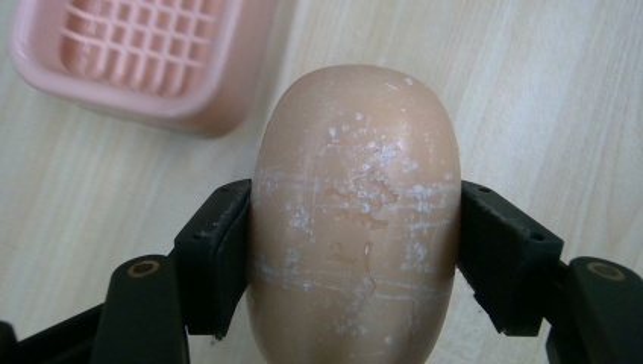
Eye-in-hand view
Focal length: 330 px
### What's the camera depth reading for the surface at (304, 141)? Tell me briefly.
Somewhere near 0.075 m.

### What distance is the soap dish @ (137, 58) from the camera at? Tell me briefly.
Around 0.130 m.

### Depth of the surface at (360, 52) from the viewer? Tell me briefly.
The surface at (360, 52) sits about 0.146 m away.

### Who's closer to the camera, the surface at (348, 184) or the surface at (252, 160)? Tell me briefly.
The surface at (348, 184) is in front.

